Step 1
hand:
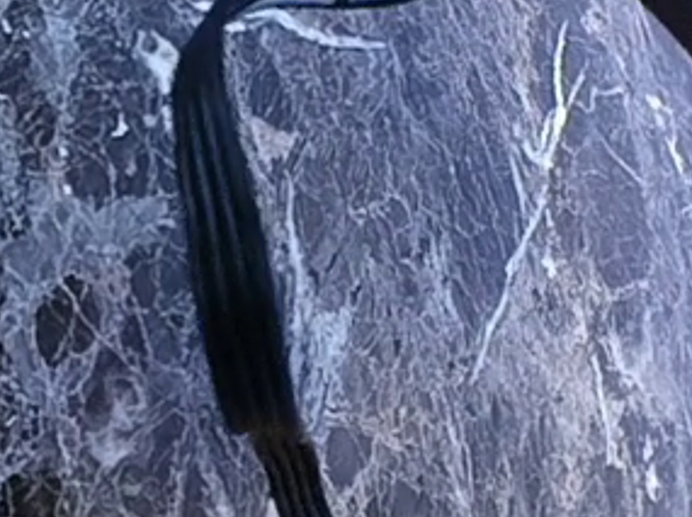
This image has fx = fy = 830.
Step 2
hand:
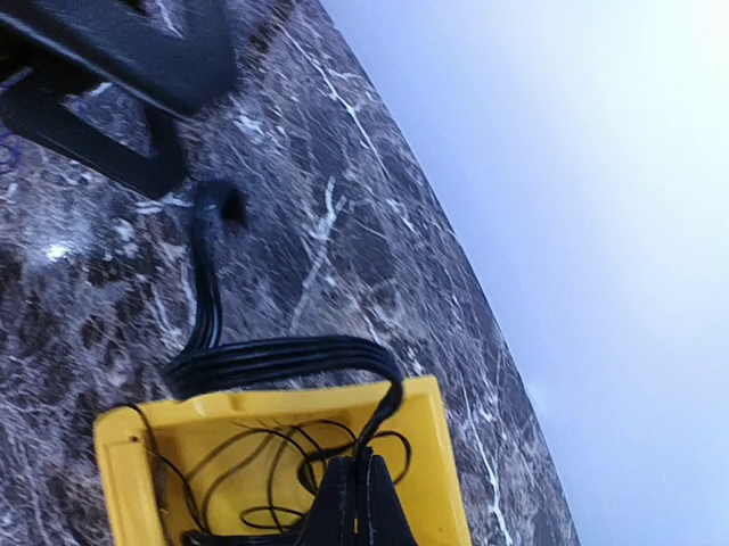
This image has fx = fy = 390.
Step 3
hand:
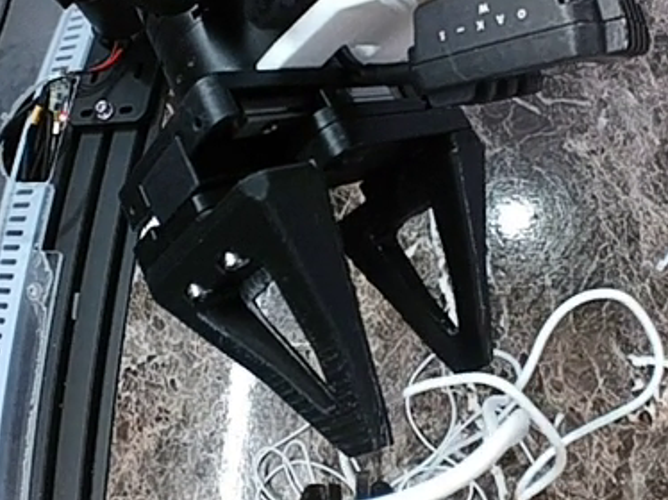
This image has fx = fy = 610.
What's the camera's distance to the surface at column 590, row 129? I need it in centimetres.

Approx. 35.0 centimetres

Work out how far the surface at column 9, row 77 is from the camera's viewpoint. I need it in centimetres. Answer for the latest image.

Approx. 46.3 centimetres

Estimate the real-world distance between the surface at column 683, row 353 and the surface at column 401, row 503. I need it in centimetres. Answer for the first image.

Approx. 19.3 centimetres

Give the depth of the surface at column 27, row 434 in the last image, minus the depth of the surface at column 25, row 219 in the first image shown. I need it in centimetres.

18.9 centimetres

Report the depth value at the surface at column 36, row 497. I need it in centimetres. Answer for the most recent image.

Approx. 34.0 centimetres

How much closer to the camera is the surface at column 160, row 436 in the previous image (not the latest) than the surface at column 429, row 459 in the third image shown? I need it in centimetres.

12.9 centimetres

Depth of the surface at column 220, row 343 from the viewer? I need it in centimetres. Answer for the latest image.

Approx. 17.1 centimetres

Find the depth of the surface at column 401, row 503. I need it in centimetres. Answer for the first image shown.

Approx. 22.6 centimetres

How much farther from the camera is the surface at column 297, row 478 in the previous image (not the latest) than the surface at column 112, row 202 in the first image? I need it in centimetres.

3.8 centimetres

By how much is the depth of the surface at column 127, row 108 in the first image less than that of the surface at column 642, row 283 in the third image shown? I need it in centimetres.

12.7 centimetres

